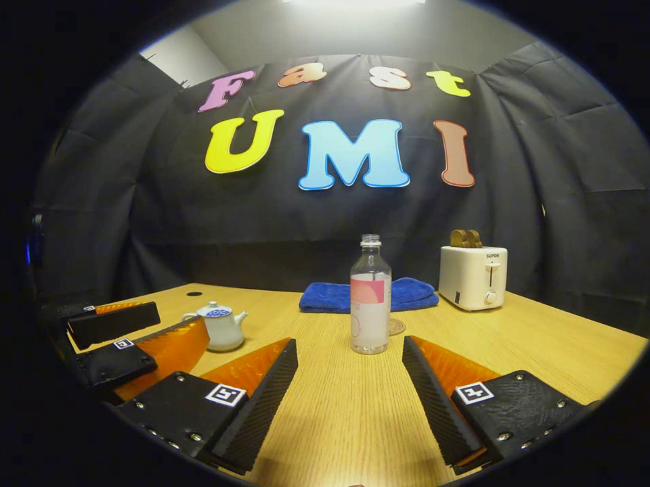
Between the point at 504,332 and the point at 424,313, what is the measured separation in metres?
0.205

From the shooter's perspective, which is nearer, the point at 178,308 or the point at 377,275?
the point at 377,275

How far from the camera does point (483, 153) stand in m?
0.634

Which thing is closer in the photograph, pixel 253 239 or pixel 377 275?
pixel 377 275

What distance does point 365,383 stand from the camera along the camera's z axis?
0.203m

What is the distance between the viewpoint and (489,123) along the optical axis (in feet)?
2.042

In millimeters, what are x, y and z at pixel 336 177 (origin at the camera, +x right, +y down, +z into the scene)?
(35, -245, 666)

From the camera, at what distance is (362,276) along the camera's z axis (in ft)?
0.916

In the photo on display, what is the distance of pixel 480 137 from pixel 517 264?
64.7cm

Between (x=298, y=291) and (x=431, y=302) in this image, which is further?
(x=298, y=291)

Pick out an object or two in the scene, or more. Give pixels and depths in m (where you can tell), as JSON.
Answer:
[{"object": "teapot", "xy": [222, 325], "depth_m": 0.270}, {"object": "clear water bottle", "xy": [369, 297]}, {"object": "white toaster", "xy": [472, 277], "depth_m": 0.386}, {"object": "round coaster", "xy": [396, 327], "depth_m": 0.369}]

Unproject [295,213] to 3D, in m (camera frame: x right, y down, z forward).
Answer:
(-0.095, -0.109, 0.671)

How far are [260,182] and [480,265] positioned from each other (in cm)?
70.2

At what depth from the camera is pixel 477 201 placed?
63.5cm

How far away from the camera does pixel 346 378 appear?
0.718 feet

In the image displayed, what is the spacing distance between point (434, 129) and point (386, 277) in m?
0.762

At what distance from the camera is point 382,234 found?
0.654m

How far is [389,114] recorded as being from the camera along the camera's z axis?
0.665 m
